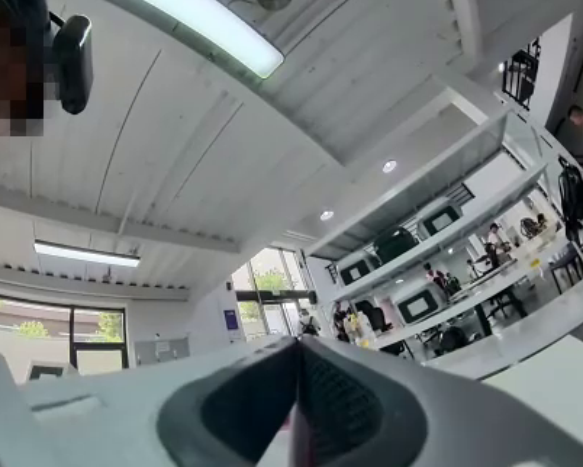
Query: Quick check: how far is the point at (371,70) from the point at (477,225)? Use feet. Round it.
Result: They're about 5 ft apart.
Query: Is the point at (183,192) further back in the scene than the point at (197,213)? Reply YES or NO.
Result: NO.
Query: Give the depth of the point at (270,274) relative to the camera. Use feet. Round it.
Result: Somewhere near 22 ft.
